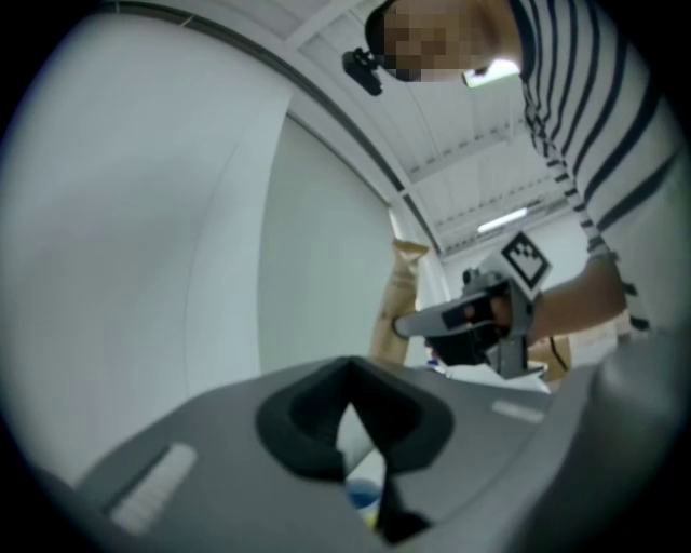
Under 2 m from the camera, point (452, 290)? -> Nope.
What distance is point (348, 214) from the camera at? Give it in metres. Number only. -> 1.061
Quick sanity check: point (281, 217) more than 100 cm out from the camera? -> Nope.
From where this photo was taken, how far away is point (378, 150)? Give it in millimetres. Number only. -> 1380
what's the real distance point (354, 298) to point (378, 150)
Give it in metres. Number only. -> 1.527
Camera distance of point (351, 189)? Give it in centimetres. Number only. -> 127.9
